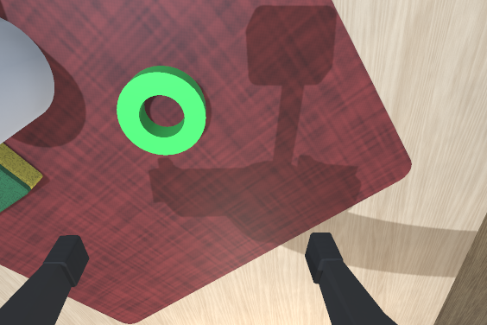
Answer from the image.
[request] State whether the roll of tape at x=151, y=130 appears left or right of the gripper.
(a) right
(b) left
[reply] (b)
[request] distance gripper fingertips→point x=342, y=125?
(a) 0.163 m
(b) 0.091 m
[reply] (a)
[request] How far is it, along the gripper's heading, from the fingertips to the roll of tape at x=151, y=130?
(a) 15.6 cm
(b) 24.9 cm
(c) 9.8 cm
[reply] (c)
